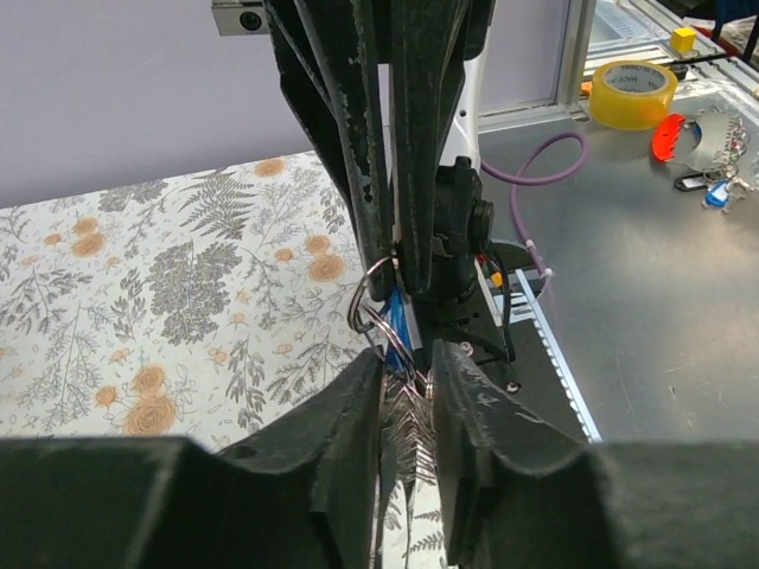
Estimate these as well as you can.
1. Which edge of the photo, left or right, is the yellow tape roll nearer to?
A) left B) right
B)
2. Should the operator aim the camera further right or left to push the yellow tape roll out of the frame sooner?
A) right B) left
B)
